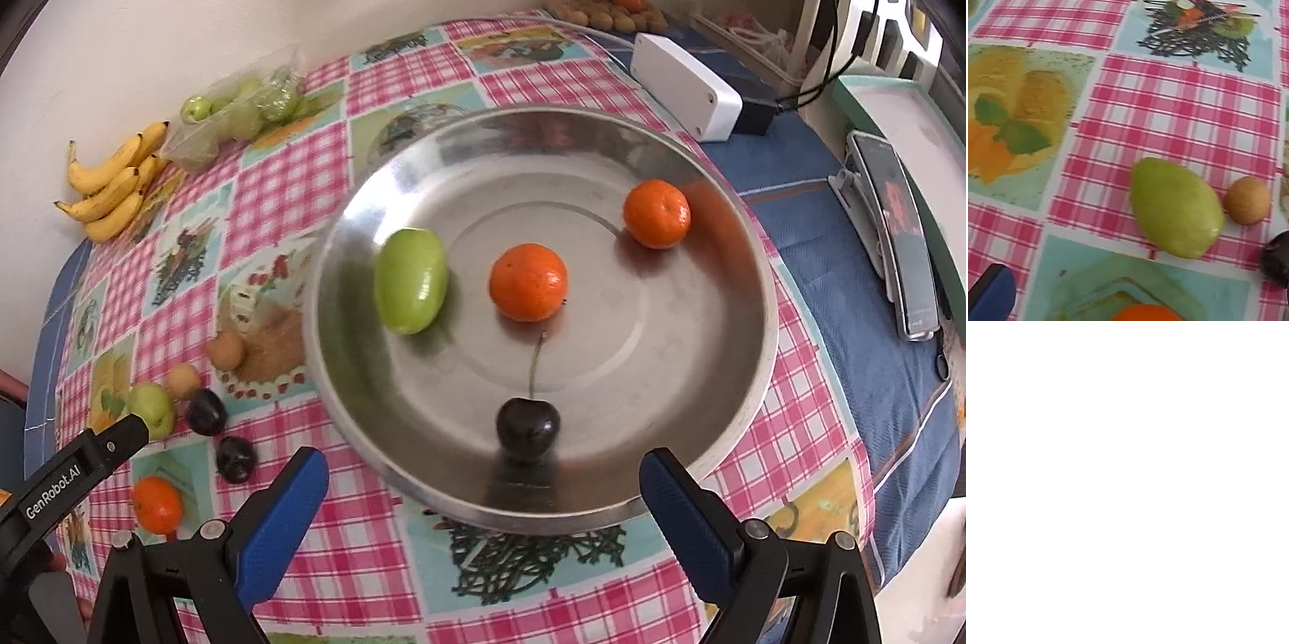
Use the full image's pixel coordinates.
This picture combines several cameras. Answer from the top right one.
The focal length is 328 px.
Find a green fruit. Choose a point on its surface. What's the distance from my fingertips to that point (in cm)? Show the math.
Where the fingertips would meet: pixel (1148, 255), depth ≈ 13.1 cm
Green fruit: pixel (1177, 207), depth ≈ 14.5 cm
Ahead = object depth - fingertip depth = 14.5 - 13.1 = 1.4 cm
Right of the fingertips ≈ 1.3 cm
Down from the fingertips ≈ -1.8 cm
Distance = √(ahead² + right² + down²) = √(1.4² + 1.3² + (-1.8)²) = 2.6 cm
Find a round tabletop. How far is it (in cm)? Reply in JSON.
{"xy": [1197, 94], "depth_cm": 20.7}
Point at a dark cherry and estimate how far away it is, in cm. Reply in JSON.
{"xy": [1283, 257], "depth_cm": 14.8}
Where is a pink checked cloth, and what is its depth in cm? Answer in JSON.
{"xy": [1058, 3], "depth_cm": 24.3}
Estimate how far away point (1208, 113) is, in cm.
20.2
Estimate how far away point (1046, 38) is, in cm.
22.7
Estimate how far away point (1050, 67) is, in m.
0.216
